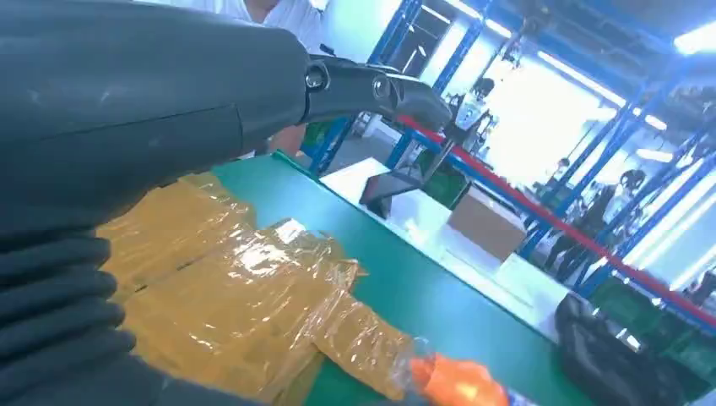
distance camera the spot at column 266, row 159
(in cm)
It's roughly 72.1 centimeters from the lens.
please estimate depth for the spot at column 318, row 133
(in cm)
It's roughly 234.3 centimeters from the lens.
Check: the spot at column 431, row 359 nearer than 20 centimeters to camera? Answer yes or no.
No
